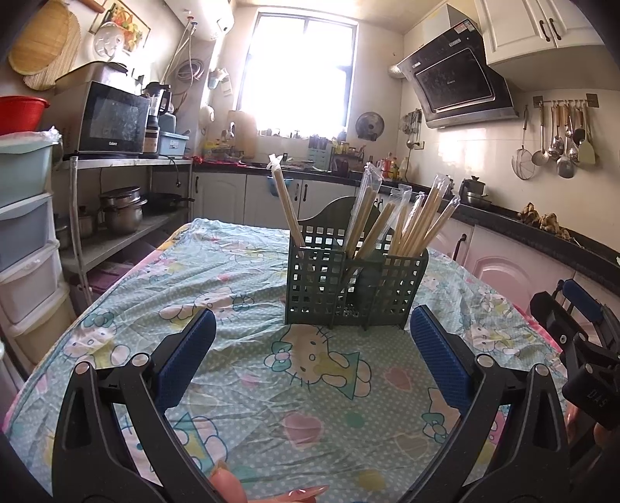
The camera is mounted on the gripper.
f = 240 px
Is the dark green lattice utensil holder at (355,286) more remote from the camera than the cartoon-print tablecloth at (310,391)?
Yes.
